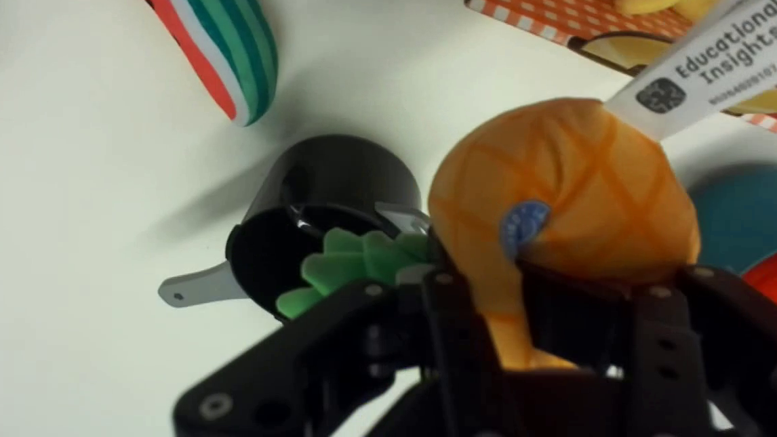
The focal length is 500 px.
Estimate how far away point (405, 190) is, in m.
0.314
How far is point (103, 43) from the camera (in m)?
0.314
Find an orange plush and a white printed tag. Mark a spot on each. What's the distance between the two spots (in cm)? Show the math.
Orange plush: pixel (555, 153), depth ≈ 13.3 cm
White printed tag: pixel (730, 59), depth ≈ 11.3 cm
Offset in the image plane ≈ 3.7 cm
Depth offset = 13.3 - 11.3 = 2.0 cm
Total distance = √(offset in the image plane² + depth offset²) = √(3.7² + 2.0²) = 4.2 cm
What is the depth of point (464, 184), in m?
0.137
